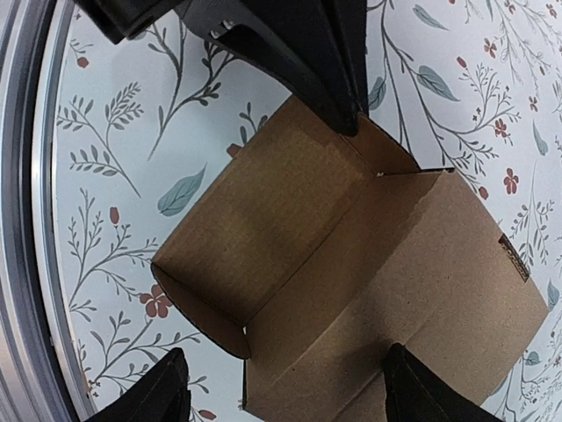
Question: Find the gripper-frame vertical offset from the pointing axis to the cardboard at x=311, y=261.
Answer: up by 0.9 centimeters

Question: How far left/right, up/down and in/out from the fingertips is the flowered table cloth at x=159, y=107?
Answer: left by 6.2 centimeters, up by 7.6 centimeters, forward by 8.0 centimeters

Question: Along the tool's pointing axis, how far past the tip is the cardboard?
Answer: 4.9 centimeters

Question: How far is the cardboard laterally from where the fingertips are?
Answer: right by 1.2 centimeters

